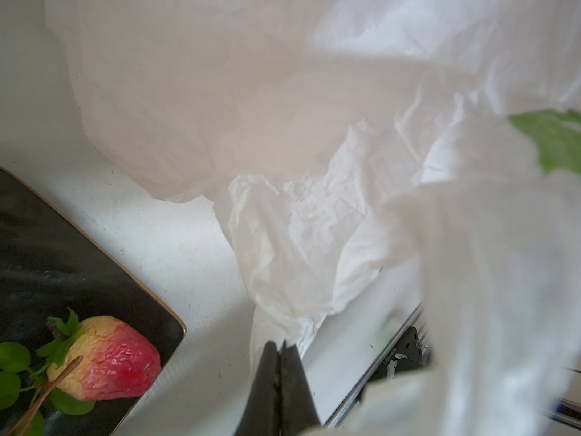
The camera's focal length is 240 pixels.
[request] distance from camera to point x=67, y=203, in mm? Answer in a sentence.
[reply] The z-distance from the camera to point x=67, y=203 is 199 mm.
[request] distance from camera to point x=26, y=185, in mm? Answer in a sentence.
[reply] The z-distance from the camera to point x=26, y=185 is 170 mm.
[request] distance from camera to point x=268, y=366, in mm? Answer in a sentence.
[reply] The z-distance from the camera to point x=268, y=366 is 79 mm.
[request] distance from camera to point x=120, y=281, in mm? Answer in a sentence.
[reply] The z-distance from the camera to point x=120, y=281 is 204 mm.
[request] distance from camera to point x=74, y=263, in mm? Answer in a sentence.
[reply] The z-distance from the camera to point x=74, y=263 is 188 mm.
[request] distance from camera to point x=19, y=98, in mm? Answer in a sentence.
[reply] The z-distance from the camera to point x=19, y=98 is 185 mm.
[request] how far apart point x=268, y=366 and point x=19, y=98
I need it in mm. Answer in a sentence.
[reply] The direct distance between point x=268, y=366 and point x=19, y=98 works out to 269 mm.
